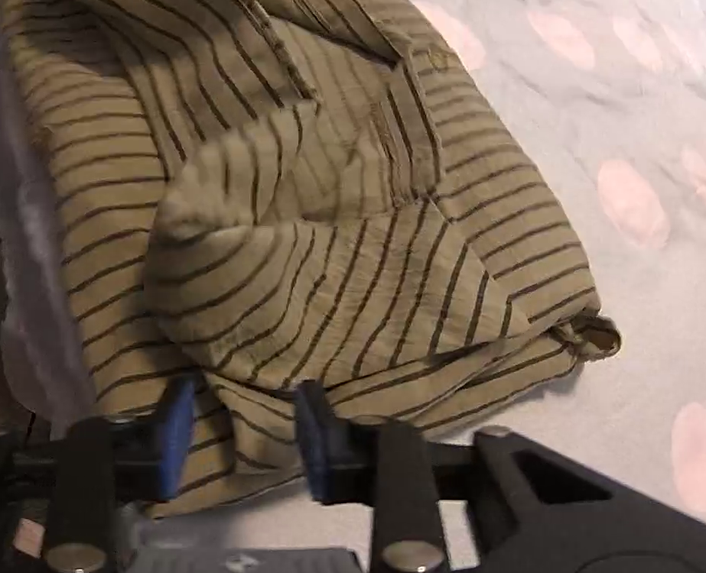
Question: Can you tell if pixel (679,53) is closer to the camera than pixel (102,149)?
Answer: no

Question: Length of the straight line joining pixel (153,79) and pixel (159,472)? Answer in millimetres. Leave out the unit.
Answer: 183

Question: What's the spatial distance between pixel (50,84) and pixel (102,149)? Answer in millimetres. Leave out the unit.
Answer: 46

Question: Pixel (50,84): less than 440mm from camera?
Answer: yes

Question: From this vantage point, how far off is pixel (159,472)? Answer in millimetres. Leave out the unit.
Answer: 85

